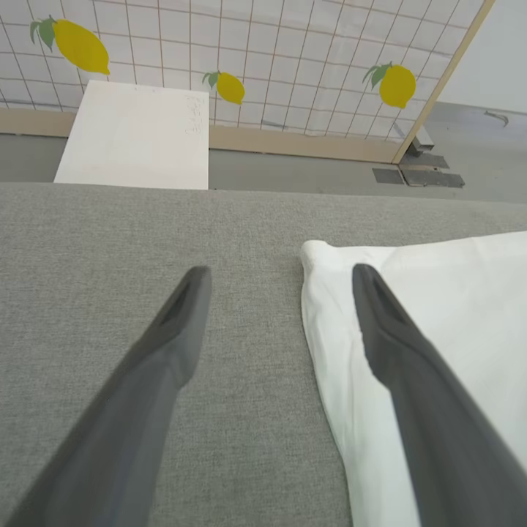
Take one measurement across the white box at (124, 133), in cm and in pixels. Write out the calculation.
True size ≈ 22.4 cm
Opposite edges: (70, 130), (209, 138)
Apparent size = √((209 − 70)² + (138 − 130)²) = 139 px
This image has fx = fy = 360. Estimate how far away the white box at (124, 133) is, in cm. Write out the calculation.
Depth = focal length × true size / apparent size = 360 × 22.4 / 139 = 58.0 cm
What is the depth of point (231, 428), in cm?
16.8
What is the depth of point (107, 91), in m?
0.638
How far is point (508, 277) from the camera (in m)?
0.254
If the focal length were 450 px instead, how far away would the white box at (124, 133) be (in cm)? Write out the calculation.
Depth = focal length × true size / apparent size = 450 × 22.4 / 139 = 72.5 cm
